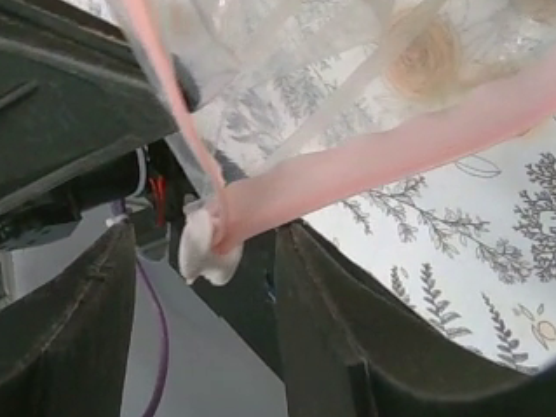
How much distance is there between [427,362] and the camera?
7.8 cm

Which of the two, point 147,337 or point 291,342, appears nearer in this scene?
point 291,342

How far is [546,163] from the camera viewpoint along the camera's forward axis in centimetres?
25.1

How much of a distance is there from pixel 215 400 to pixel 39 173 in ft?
1.280

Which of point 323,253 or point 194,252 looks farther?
point 194,252

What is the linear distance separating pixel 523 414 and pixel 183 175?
16.49 inches

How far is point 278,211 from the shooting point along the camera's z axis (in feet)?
0.465

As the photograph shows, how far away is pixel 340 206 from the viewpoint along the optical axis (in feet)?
1.122

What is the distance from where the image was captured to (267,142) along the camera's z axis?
36.8 centimetres

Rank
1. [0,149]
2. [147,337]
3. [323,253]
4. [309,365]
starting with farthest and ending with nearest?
1. [147,337]
2. [0,149]
3. [323,253]
4. [309,365]

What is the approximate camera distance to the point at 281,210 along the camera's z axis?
141mm

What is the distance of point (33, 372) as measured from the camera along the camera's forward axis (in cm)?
6.9

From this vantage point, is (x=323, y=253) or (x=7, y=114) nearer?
(x=323, y=253)

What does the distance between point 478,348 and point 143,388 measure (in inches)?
15.49

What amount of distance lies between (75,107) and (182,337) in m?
0.403

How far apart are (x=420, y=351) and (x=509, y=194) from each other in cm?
19.9

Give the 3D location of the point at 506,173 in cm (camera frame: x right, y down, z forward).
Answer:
(8.5, -1.4, 26.5)

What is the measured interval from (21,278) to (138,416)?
0.316m

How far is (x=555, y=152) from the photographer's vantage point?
0.247 metres

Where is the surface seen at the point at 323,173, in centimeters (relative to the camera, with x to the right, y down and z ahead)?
(0.9, -0.7, 13.9)

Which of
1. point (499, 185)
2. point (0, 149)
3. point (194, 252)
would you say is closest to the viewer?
point (194, 252)

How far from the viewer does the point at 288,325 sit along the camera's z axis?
0.385 feet

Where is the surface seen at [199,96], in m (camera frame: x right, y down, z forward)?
(-0.017, -0.024, 0.145)
